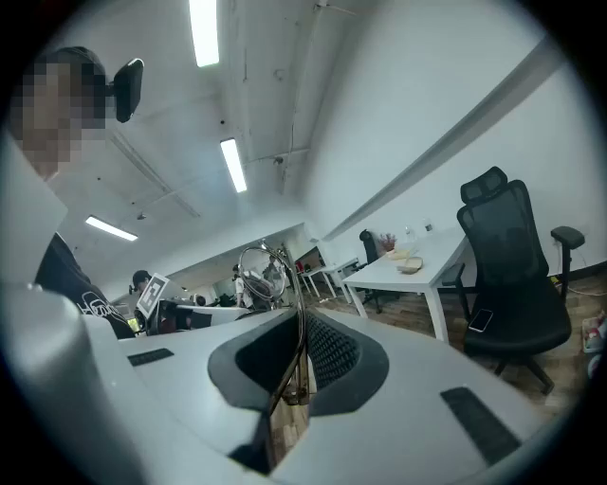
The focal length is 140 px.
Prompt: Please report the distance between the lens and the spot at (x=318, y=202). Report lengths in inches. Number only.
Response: 122.2

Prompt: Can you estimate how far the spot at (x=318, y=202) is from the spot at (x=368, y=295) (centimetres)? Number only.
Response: 211.9

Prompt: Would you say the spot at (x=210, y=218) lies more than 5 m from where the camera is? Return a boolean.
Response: false

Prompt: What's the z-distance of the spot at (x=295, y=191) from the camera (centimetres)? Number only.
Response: 399.3

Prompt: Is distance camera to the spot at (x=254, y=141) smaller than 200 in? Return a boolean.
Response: true

